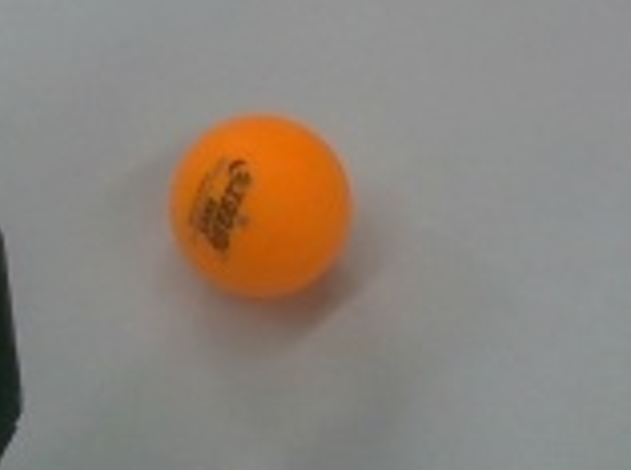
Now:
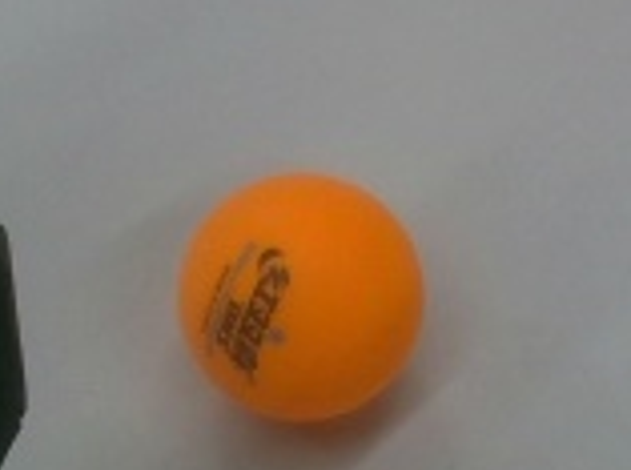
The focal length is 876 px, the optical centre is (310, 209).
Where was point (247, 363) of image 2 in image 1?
[221, 243]
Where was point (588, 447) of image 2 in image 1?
[482, 321]
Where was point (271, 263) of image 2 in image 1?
[238, 169]
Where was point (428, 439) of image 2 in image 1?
[360, 318]
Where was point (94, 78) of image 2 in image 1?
[94, 62]
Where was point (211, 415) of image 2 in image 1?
[195, 305]
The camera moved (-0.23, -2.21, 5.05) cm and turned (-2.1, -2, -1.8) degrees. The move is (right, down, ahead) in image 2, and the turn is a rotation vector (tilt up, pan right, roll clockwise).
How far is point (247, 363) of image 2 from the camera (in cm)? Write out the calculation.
Same point in image 1: (221, 243)
Lens distortion: small
Corrected for the turn = (221, 243) rotated by (2.1, 2, 1.8) degrees = (251, 209)
Parallax in y = 209 - 363 = -154 px
Pixels from centre = 209 - 209 = 0 px
Depth = (focal length * move down - pixels from centre * move ahead) / parallax = (876 * (-2.21) - 0 * 5.05) / (-154) = (-1935.96 - 0) / (-154) = -1935.96 / (-154) = 12.6 cm
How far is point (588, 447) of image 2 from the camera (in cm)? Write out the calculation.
Same point in image 1: (482, 321)
Lens distortion: small
Corrected for the turn = (482, 321) rotated by (2.1, 2, 1.8) degrees = (510, 295)
Parallax in y = 295 - 447 = -152 px
Pixels from centre = 295 - 209 = 86 px
Depth = (focal length * move down - pixels from centre * move ahead) / parallax = (876 * (-2.21) - 86 * 5.05) / (-152) = (-1935.96 - 434.3) / (-152) = -2370.26 / (-152) = 15.6 cm
